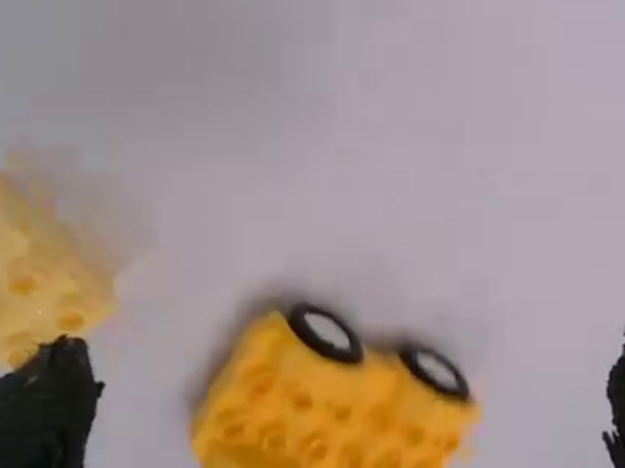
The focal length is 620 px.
fingertip plane to the block at (5, 279) ... 59 millimetres
the block at (5, 279) lateral position vs fingertips ... left: 90 millimetres
